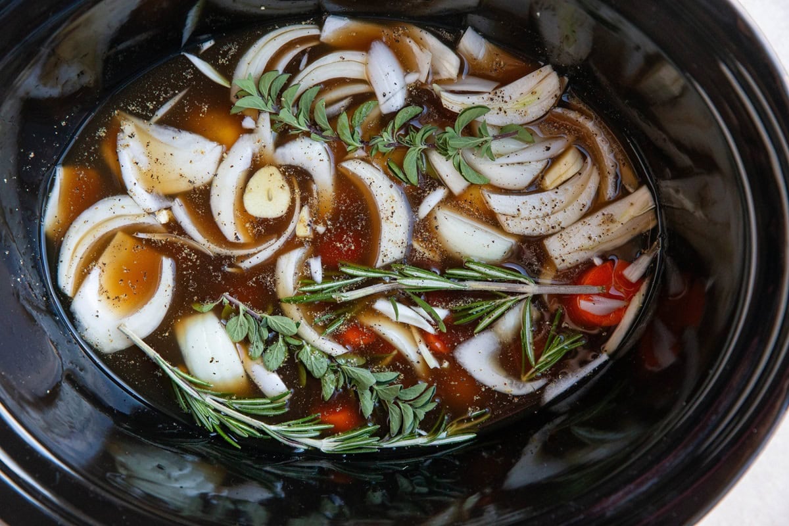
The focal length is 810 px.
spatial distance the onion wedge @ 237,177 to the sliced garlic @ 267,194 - 14 millimeters
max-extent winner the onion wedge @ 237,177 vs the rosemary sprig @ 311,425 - the rosemary sprig
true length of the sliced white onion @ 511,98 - 48 millimeters
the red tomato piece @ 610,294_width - 33 millimeters
